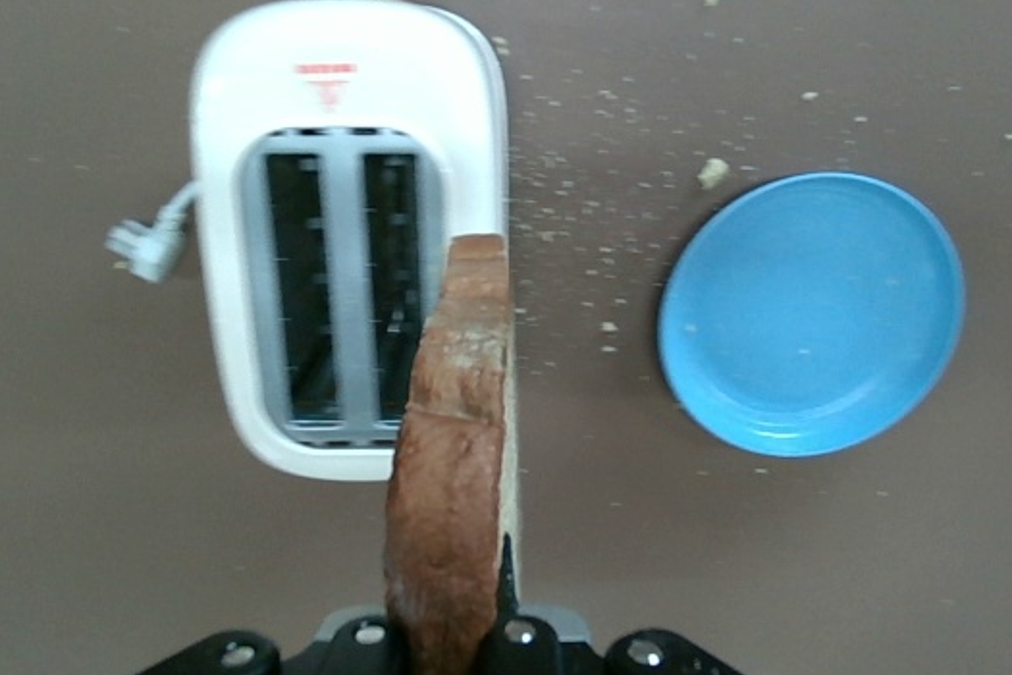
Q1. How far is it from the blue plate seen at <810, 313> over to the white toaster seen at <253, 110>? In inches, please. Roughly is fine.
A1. 15 inches

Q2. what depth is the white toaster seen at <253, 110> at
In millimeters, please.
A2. 303 millimeters

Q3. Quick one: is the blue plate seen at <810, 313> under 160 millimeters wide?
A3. No

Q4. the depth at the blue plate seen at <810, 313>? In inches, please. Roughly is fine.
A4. 20 inches

